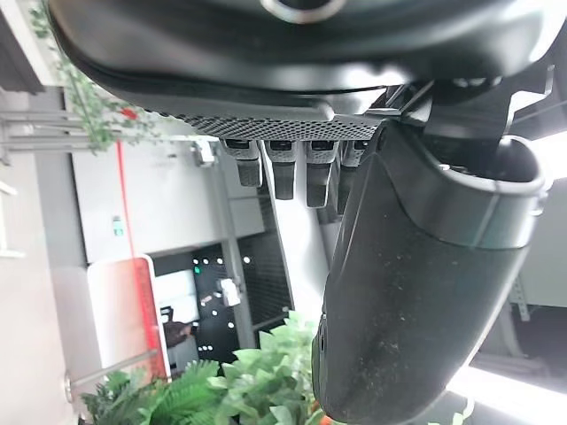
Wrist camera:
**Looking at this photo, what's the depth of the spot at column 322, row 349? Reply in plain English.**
About 3.9 inches from the camera.

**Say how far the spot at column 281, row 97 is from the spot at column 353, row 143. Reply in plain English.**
Close to 3.1 inches.

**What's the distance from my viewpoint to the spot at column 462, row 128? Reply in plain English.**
Looks like 2.2 inches.

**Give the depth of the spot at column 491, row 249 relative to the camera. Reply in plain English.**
2.2 inches, roughly.

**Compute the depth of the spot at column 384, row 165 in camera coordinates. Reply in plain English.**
Its depth is about 2.4 inches.

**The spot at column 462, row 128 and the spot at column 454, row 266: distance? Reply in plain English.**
~1.1 inches

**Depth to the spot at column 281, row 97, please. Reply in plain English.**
That's 2.2 inches.

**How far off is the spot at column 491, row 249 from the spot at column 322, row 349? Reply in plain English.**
I get 2.6 inches.

